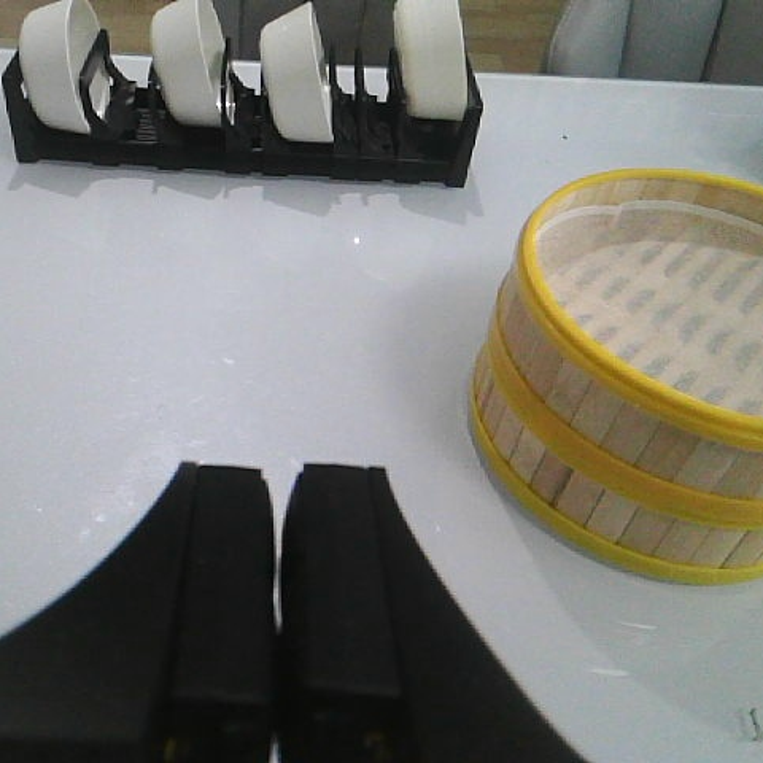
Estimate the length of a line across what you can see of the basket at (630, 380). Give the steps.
True size ≈ 24.0 cm
Edge pixels: (629, 170), (629, 568)
Size in the image = 568 − 170 = 398 px
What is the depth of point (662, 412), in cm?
36.0
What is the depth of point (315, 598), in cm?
8.6
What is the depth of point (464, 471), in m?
0.479
